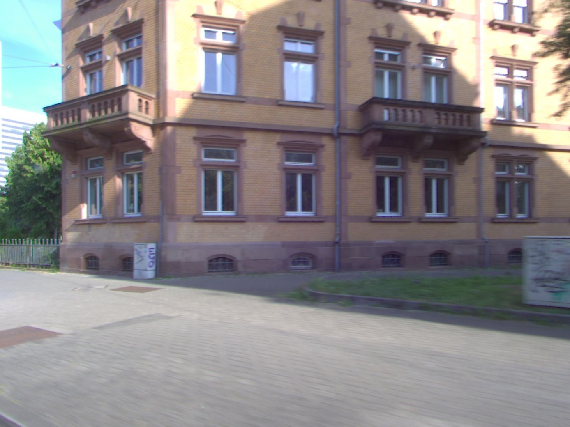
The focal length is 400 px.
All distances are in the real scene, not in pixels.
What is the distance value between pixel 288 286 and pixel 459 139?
905 cm

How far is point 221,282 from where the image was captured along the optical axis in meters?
10.8

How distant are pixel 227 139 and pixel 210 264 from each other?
385 centimetres

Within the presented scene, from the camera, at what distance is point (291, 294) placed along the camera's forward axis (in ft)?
27.2

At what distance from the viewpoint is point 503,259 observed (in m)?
15.5

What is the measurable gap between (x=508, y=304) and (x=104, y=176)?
12.6 metres

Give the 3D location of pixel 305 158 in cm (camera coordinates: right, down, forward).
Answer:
(71, -180, 1390)

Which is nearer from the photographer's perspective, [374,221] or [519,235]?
[374,221]

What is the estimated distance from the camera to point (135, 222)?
13.1 metres

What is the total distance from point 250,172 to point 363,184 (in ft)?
13.0

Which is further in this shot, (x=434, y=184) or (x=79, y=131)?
(x=434, y=184)

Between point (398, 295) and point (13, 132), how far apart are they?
9.14 metres

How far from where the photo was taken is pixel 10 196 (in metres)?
44.3

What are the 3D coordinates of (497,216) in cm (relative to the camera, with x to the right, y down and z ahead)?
(823, 10, 1562)

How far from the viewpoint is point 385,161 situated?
1672cm

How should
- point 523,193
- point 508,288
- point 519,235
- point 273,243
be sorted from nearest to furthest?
point 508,288 → point 273,243 → point 519,235 → point 523,193

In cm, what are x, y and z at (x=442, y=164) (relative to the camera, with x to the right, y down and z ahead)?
(658, -197, 1685)

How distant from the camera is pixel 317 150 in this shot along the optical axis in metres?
13.8

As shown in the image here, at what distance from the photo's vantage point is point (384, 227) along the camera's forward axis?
1415 cm

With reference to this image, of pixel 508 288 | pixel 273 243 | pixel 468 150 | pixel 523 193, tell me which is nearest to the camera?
pixel 508 288

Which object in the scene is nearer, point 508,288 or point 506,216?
point 508,288

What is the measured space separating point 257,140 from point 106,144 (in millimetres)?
5070

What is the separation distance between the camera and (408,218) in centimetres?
1434
